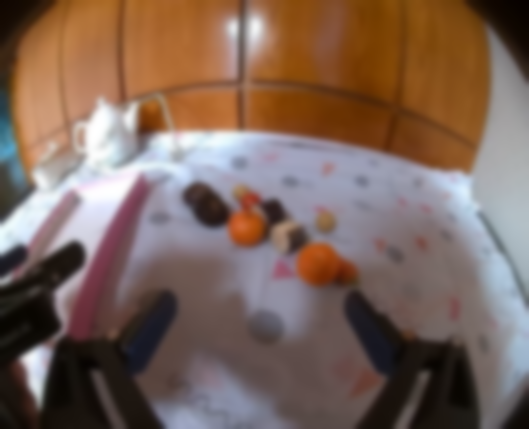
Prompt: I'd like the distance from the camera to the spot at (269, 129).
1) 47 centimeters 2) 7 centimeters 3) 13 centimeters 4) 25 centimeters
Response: 1) 47 centimeters

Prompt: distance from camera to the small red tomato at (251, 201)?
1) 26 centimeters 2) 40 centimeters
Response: 1) 26 centimeters

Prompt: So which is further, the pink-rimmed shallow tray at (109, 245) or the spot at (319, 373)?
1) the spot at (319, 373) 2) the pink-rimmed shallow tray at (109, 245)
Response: 2) the pink-rimmed shallow tray at (109, 245)

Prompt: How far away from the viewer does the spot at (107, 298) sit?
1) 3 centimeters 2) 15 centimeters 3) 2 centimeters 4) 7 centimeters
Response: 2) 15 centimeters

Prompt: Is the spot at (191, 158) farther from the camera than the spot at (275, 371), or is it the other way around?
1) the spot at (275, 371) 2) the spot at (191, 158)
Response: 2) the spot at (191, 158)

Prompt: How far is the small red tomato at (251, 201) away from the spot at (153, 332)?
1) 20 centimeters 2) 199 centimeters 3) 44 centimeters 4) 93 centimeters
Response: 1) 20 centimeters

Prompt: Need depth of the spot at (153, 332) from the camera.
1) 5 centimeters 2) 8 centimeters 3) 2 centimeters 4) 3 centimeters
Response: 2) 8 centimeters

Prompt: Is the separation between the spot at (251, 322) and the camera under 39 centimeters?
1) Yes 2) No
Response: 1) Yes

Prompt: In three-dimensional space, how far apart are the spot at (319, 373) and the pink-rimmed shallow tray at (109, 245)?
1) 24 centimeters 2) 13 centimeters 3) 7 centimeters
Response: 1) 24 centimeters

